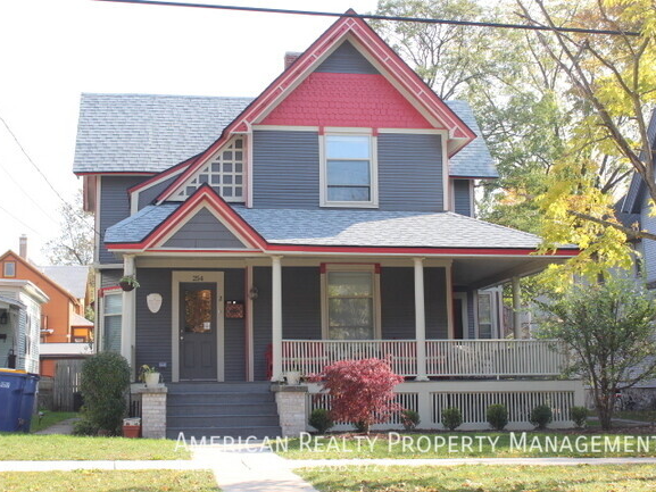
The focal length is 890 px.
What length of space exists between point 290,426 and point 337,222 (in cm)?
500

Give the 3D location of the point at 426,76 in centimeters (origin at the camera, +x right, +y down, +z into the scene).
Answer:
(421, -721, 3792)

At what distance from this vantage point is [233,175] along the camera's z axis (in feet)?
67.1

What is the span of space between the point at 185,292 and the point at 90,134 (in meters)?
5.79

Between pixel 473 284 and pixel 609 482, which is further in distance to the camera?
pixel 473 284

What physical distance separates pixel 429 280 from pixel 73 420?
8.60m

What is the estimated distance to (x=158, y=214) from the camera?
18868 millimetres

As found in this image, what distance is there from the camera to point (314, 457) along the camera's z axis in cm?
1313

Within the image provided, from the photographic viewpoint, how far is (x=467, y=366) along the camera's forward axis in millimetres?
18361

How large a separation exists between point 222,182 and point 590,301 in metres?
8.52

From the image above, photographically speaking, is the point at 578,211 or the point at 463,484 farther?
the point at 578,211

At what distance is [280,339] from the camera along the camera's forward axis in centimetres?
1749

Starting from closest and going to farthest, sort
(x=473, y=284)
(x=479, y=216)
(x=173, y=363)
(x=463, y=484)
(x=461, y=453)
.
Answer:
(x=463, y=484) < (x=461, y=453) < (x=173, y=363) < (x=473, y=284) < (x=479, y=216)

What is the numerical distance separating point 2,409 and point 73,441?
8.90 ft

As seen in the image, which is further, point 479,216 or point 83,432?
point 479,216

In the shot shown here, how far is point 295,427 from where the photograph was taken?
16.4m

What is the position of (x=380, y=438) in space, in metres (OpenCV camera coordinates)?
(0.91, 3.35, 15.51)

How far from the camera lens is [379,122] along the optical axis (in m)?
20.7

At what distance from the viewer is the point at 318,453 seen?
13.5m

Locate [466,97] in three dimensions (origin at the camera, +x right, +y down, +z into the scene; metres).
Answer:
(5.83, -6.26, 37.50)

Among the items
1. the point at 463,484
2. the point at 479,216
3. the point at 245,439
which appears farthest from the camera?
the point at 479,216

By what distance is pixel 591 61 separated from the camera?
55.9 feet

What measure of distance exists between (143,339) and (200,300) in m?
1.53
